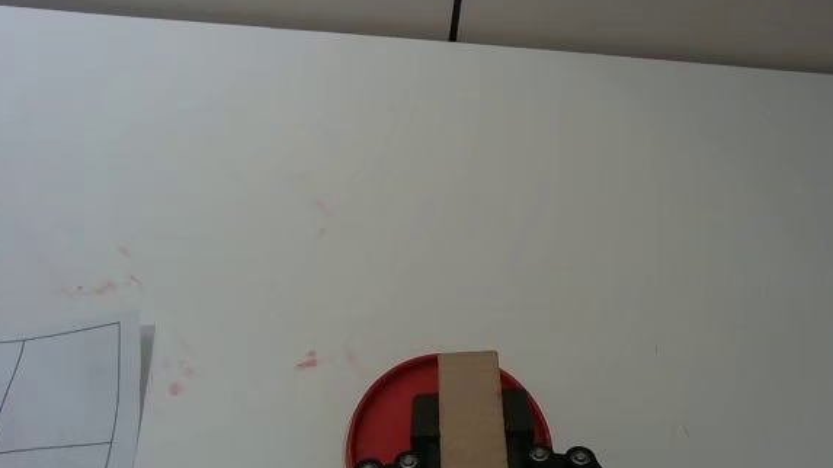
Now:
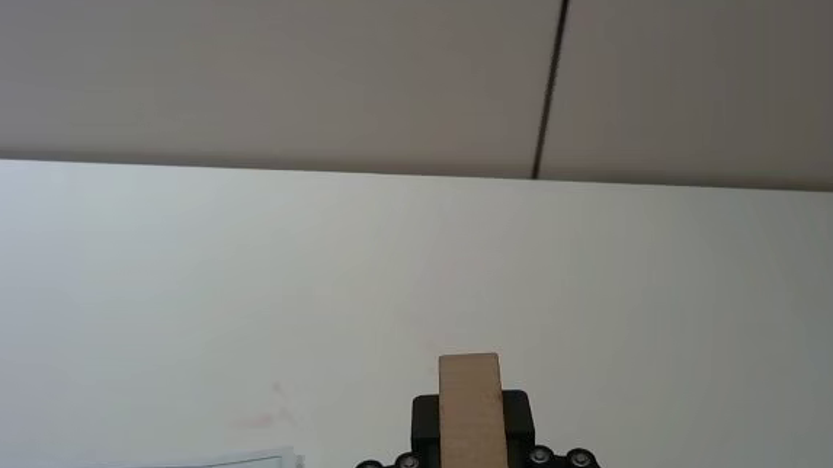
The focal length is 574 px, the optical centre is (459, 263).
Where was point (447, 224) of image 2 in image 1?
[347, 80]
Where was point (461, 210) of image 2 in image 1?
[365, 66]
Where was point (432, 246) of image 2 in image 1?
[329, 101]
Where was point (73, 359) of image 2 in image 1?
out of view
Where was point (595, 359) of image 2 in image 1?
[517, 223]
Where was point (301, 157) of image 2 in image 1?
[170, 2]
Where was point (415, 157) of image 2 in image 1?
[311, 9]
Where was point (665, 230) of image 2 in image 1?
[595, 98]
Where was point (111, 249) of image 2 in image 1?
out of view
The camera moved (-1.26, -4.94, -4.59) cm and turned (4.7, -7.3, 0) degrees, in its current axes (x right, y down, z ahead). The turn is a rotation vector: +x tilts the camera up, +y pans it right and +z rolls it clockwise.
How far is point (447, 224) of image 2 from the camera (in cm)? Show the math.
In image 1: (347, 80)
Lens distortion: small
Corrected for the turn = (347, 80) rotated by (-4.7, 7.3, 0) degrees = (423, 133)
Disparity in y = 133 - 224 = -91 px
Pixels from centre = 133 - 263 = -130 px
Depth = (focal length * move down - pixels from centre * move ahead) / disparity = (574 * (-4.94) - (-130) * (-4.59)) / (-91) = (-2835.56 - 596.7) / (-91) = -3432.26 / (-91) = 37.7 cm
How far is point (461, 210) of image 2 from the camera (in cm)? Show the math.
In image 1: (365, 66)
Lens distortion: small
Corrected for the turn = (365, 66) rotated by (-4.7, 7.3, 0) degrees = (440, 119)
Disparity in y = 119 - 210 = -91 px
Pixels from centre = 119 - 263 = -144 px
Depth = (focal length * move down - pixels from centre * move ahead) / disparity = (574 * (-4.94) - (-144) * (-4.59)) / (-91) = (-2835.56 - 660.96) / (-91) = -3496.52 / (-91) = 38.4 cm
